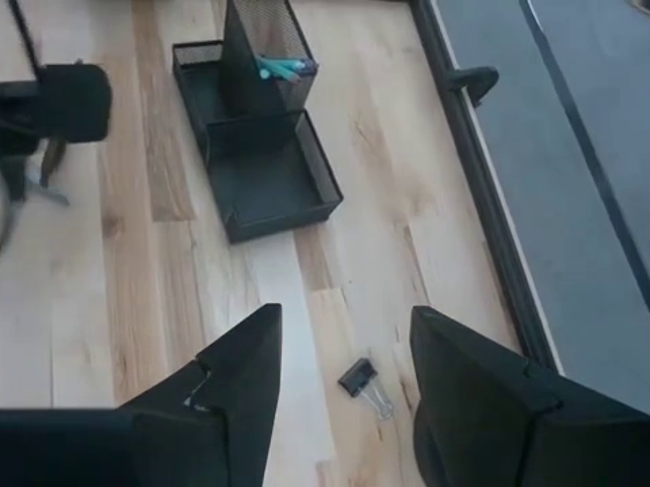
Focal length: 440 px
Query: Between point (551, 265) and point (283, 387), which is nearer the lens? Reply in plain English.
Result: It looks like point (283, 387) is nearer.
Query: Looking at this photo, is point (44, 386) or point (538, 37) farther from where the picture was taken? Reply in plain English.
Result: Point (538, 37) is deeper.
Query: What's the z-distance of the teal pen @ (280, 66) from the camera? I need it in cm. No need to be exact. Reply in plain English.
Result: Maybe 38 centimetres.
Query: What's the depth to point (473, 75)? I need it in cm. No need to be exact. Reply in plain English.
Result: The depth is 54 centimetres.
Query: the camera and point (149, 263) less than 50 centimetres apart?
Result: Yes.
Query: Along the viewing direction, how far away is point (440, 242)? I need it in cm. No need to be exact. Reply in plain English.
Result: 49 centimetres.
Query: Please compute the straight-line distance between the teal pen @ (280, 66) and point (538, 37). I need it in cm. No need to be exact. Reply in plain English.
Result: Roughly 215 centimetres.
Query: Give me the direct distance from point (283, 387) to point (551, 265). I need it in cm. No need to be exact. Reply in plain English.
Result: I'd say 156 centimetres.
